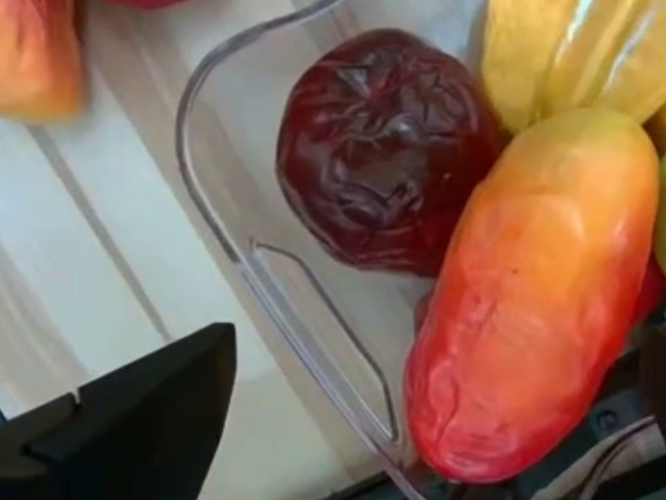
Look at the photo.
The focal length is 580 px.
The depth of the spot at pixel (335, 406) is 27.8 cm.
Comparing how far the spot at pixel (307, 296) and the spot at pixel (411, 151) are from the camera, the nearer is the spot at pixel (411, 151).
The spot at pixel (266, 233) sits 26.6 cm from the camera.
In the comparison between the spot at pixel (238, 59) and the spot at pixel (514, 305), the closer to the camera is the spot at pixel (514, 305).
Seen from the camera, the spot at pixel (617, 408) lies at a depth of 23.3 cm.
